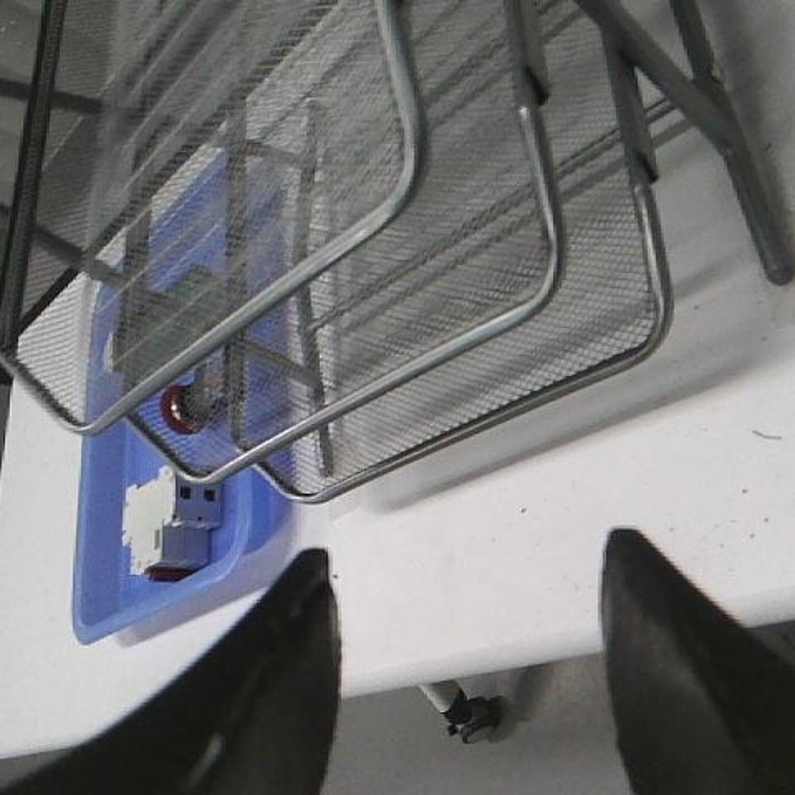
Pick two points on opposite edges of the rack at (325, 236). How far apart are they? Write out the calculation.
Physical span ≈ 34.7 cm
Edge pixels: (9, 250), (787, 250)
Span in the image = 787 - 9 = 778 px
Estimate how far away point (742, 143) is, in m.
0.320
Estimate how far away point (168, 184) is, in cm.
36.4
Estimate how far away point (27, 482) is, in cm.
83.5
